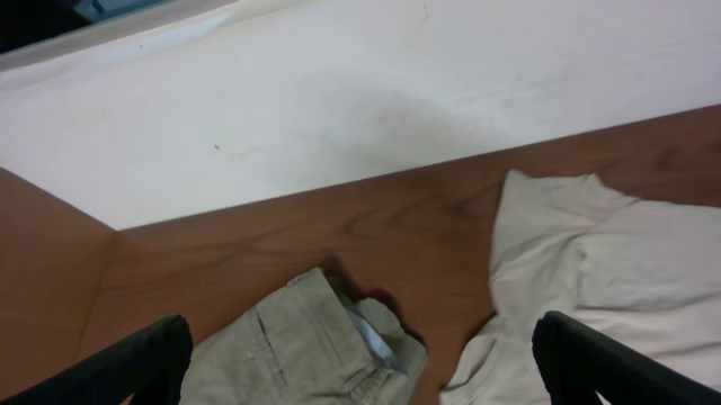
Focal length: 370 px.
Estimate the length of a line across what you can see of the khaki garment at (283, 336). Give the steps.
Actual size ≈ 27.3 cm
Edge pixels: (211, 336), (409, 336)
Apparent size = 409 - 211 = 198 px
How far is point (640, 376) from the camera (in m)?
0.062
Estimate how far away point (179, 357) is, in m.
0.090
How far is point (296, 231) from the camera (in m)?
0.690
